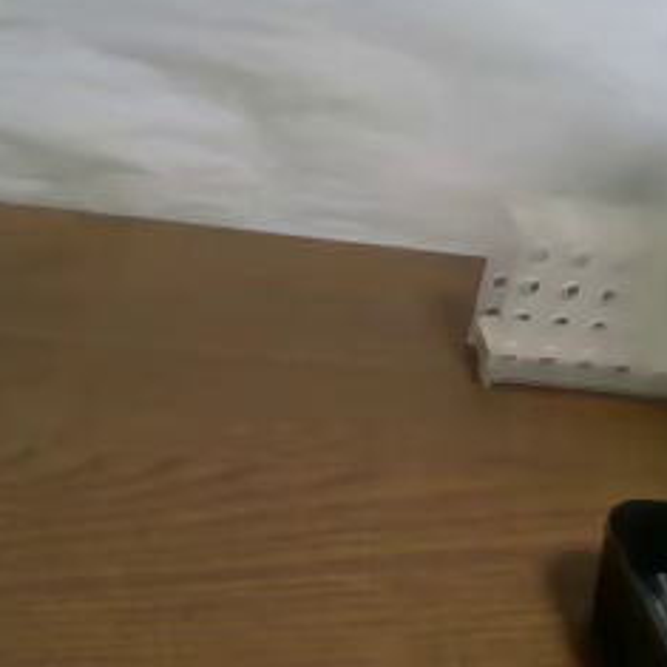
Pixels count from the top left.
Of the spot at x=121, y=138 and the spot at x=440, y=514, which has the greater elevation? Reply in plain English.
The one that's higher is the spot at x=121, y=138.
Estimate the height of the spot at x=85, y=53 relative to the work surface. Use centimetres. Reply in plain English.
Measured up from the work surface, the spot at x=85, y=53 is at 10.1 centimetres.
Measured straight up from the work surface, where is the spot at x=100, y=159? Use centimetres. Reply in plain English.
The spot at x=100, y=159 is 3.5 centimetres above the work surface.
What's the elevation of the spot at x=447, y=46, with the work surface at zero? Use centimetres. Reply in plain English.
The spot at x=447, y=46 is 13.9 centimetres above the work surface.
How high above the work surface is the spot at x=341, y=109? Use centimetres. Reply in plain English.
Relative to the work surface, the height of the spot at x=341, y=109 is 8.9 centimetres.
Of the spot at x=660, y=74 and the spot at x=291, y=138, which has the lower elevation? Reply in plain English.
The one that's lower is the spot at x=291, y=138.
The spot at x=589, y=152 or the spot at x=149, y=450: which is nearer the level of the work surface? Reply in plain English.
Of the spot at x=589, y=152 and the spot at x=149, y=450, the spot at x=149, y=450 is lower.
